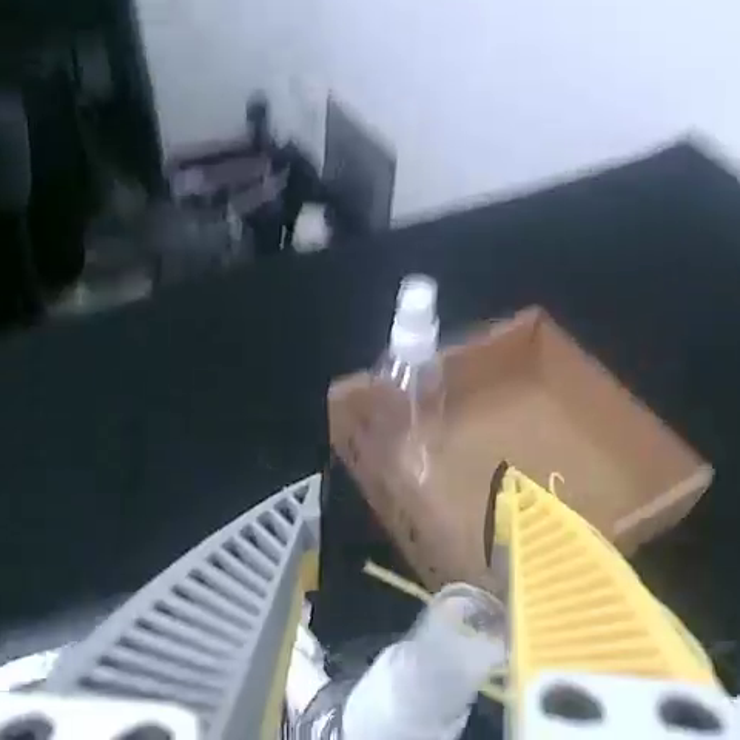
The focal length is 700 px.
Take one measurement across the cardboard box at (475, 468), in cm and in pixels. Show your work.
Actual span ≈ 17.3 cm
Edge pixels: (372, 508), (643, 406)
Span in the image = √((643 - 372)² + (508 - 406)²) = 290 px
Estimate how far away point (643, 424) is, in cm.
42.0
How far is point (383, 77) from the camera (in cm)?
127.2
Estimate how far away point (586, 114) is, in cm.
90.6
